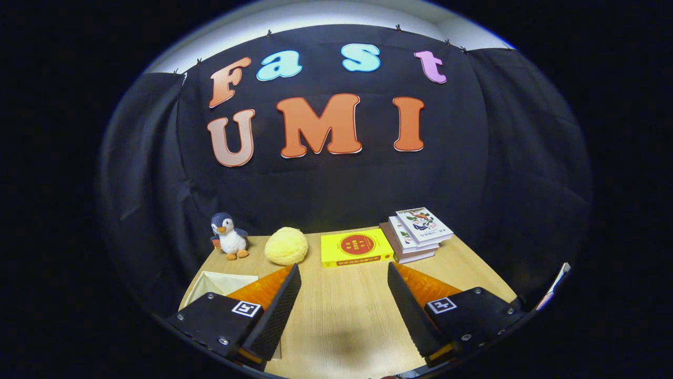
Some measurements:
the point at (370, 318) or the yellow fluffy ball near (286, 246) nearer camera: The point at (370, 318)
distance camera to the wooden table near (342, 310): 37 cm
camera range gap the plush penguin near (229, 236) over the point at (351, 317): 23 cm
far object the point at (305, 147) vs the yellow book near (356, 247): The point at (305, 147)
the yellow book near (356, 247)–the point at (328, 95) distance: 70 cm
depth reading for the point at (394, 242): 59 cm
the point at (229, 117) depth: 63 cm
deeper object, the point at (462, 154) vs the point at (328, 95): The point at (462, 154)
